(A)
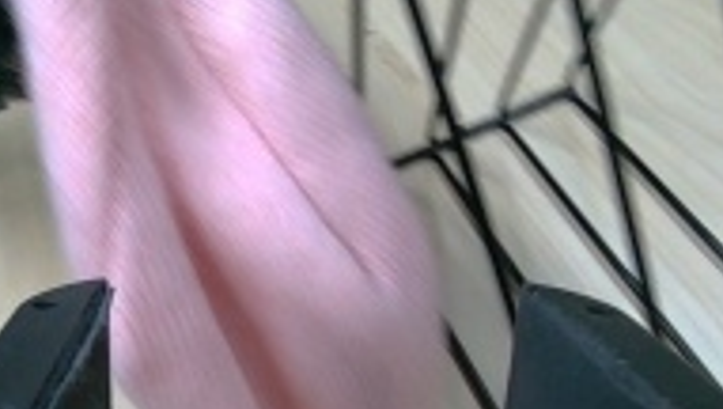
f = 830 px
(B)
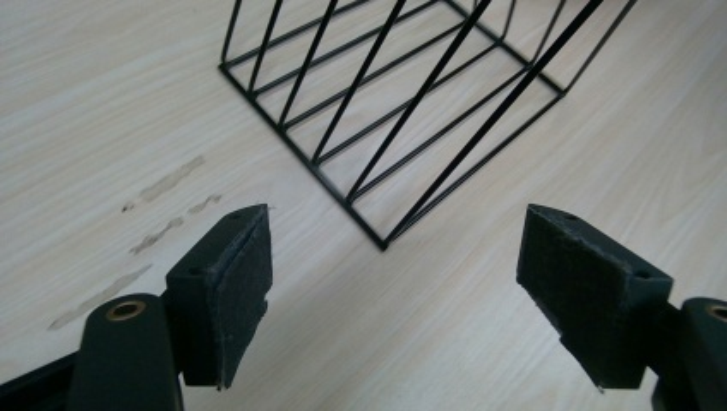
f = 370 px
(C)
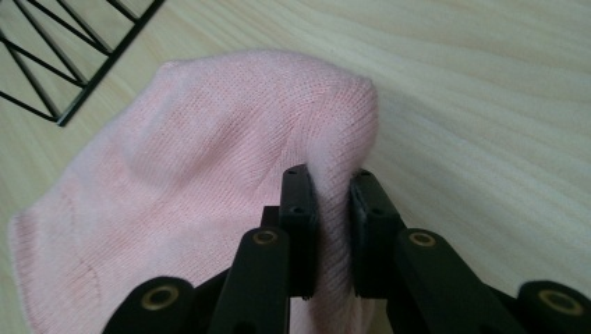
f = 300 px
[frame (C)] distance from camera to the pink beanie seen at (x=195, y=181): 127 millimetres
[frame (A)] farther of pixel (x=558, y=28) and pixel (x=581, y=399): pixel (x=558, y=28)
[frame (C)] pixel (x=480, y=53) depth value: 140 millimetres
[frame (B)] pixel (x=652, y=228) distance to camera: 241 millimetres
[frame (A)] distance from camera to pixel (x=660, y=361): 85 millimetres
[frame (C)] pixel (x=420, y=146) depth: 141 millimetres
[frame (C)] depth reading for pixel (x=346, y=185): 86 millimetres
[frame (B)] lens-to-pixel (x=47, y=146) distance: 210 millimetres
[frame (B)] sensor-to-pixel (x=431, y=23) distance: 295 millimetres
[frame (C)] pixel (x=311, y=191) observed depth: 87 millimetres
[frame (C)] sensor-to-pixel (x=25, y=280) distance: 169 millimetres
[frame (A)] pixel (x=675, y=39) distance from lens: 377 millimetres
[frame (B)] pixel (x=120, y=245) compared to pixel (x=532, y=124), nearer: pixel (x=120, y=245)
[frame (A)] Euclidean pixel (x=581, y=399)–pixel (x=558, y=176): 259 millimetres
